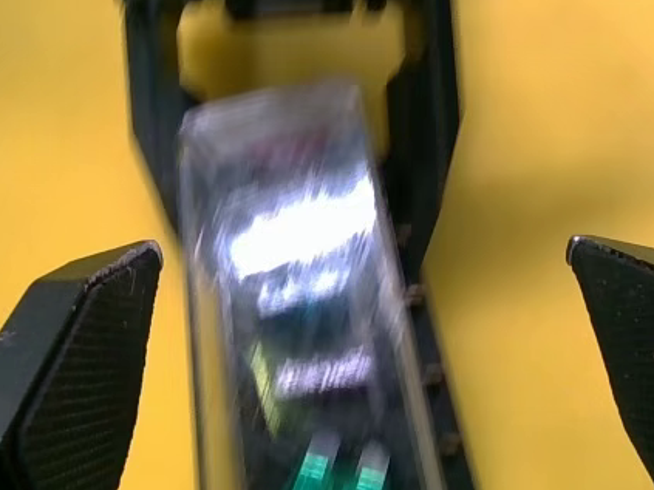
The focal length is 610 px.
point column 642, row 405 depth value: 86 millimeters
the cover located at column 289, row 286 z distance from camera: 127 millimeters
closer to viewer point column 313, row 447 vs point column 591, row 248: point column 591, row 248
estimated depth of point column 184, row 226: 134 millimeters
